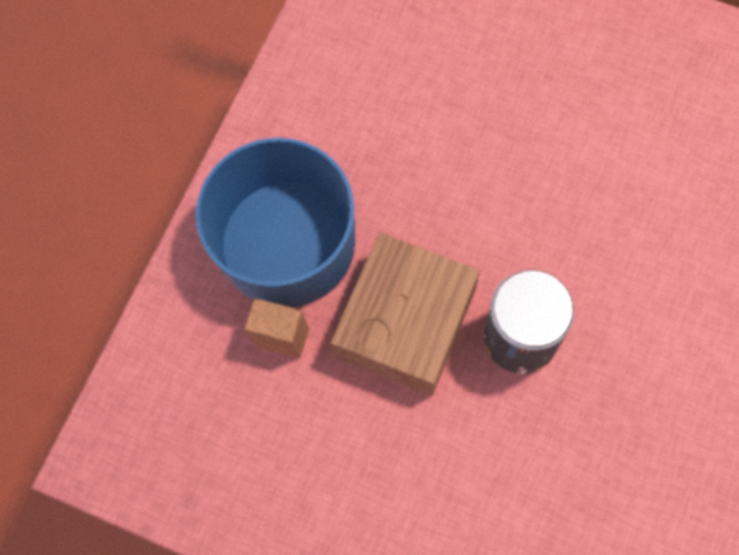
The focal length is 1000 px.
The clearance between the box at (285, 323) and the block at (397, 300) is 3.3 cm.
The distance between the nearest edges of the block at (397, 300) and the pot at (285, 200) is 2.0 cm.
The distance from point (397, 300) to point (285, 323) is 10.5 cm.
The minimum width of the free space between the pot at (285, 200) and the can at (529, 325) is 14.3 cm.
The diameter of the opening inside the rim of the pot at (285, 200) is 13.8 cm.
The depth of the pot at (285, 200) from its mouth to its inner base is 8.9 cm.
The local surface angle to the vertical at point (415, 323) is 90 degrees.
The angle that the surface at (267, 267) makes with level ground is 0 degrees.
